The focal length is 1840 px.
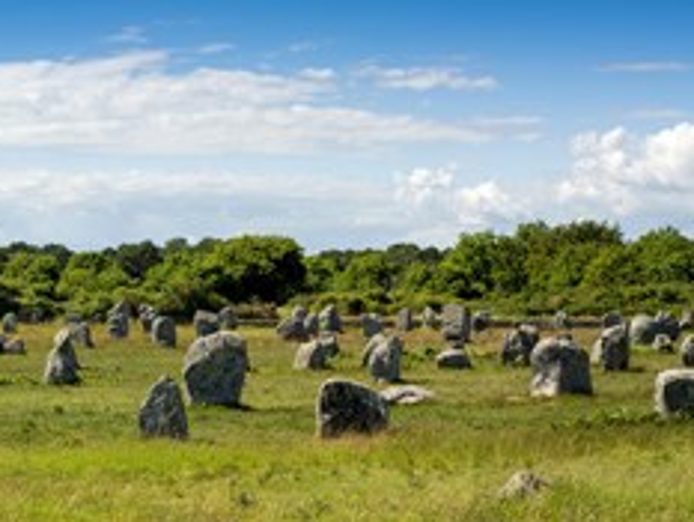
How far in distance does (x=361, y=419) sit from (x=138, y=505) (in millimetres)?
11070

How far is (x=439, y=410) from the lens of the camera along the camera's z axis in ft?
112

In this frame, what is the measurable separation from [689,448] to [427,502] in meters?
7.59

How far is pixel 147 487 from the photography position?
2111 cm

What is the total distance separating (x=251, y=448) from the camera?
26.8 m

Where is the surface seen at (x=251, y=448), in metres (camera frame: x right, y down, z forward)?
(-1.35, 2.72, 26.85)

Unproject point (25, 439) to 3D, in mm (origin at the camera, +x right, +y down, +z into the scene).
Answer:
(-4884, 2744, 28822)

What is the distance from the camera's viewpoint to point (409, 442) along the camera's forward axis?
26.8 metres

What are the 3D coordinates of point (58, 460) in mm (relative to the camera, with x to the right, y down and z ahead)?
(-3735, 2609, 24499)

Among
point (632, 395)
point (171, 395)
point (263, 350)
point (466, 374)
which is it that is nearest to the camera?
point (171, 395)

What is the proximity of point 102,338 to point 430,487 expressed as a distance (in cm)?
4628

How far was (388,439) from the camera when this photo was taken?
27.4 m

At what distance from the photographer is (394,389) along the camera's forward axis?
3841 cm

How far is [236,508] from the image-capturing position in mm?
18296

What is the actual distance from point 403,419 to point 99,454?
844 cm

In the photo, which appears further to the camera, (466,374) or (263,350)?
(263,350)

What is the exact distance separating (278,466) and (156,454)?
2333 mm

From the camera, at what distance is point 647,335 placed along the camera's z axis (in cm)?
5802

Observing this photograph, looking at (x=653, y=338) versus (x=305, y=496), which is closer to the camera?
(x=305, y=496)

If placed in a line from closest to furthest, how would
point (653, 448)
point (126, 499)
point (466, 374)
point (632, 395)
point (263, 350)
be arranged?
point (126, 499) < point (653, 448) < point (632, 395) < point (466, 374) < point (263, 350)

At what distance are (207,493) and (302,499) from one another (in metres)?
1.39

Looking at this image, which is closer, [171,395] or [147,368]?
[171,395]

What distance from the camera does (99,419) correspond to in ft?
106
